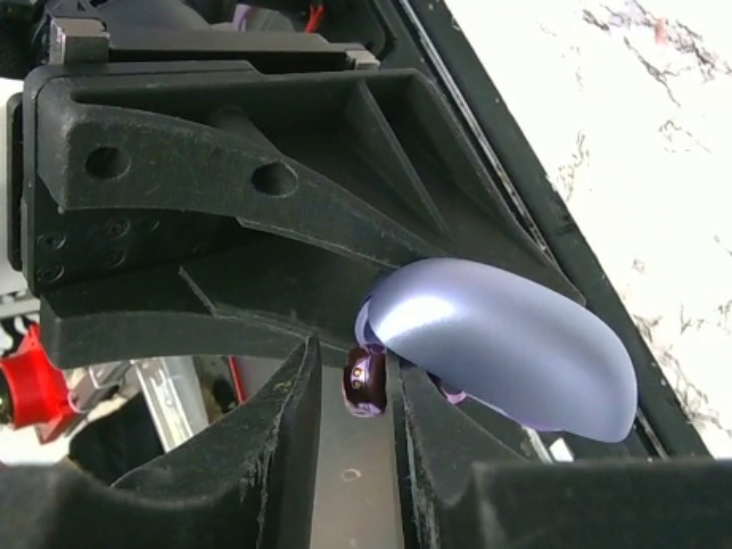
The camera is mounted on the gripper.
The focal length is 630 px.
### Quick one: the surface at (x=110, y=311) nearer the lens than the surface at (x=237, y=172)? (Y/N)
N

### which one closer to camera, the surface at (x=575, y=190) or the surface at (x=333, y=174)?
the surface at (x=333, y=174)

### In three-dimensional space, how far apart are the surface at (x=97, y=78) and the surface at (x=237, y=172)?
around 0.032 m

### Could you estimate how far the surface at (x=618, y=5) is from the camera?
around 0.321 m

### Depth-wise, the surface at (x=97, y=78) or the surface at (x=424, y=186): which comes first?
the surface at (x=97, y=78)

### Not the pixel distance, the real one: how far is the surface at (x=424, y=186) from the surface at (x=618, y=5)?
around 0.238 m

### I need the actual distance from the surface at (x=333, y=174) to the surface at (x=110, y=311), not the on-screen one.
around 0.063 m

